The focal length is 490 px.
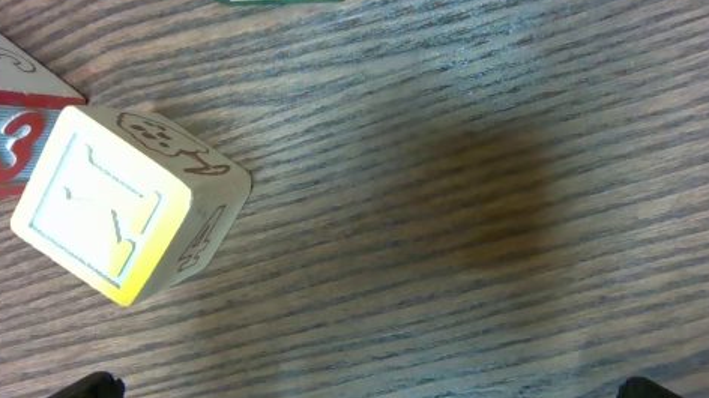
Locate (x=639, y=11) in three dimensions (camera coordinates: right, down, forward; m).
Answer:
(0.062, -0.041, 0.103)

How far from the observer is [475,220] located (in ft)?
0.38

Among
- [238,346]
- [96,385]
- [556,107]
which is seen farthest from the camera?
[238,346]

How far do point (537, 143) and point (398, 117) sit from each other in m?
0.03

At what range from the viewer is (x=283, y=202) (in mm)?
122

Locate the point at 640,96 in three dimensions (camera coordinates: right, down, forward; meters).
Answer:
(0.063, -0.023, 0.105)

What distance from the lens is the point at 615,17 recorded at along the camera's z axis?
10.4cm

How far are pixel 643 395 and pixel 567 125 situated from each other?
58mm

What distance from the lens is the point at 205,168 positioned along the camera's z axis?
0.11 meters

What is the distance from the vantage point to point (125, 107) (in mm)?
127

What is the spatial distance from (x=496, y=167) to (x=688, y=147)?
42 millimetres

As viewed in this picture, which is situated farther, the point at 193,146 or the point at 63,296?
the point at 63,296

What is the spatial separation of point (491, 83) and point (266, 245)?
67 mm

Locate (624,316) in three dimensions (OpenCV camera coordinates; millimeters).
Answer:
(64, 28, 111)

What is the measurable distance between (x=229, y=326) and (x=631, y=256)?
101 millimetres

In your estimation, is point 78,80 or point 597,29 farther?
point 78,80

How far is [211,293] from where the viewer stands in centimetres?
12.9

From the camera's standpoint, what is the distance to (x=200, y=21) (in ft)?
0.40

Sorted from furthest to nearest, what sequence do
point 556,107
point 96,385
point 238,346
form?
point 238,346
point 556,107
point 96,385

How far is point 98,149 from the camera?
96 mm

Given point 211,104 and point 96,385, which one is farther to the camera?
point 211,104

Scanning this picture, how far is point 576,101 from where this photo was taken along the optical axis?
0.353 ft

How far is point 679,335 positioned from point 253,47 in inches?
4.81
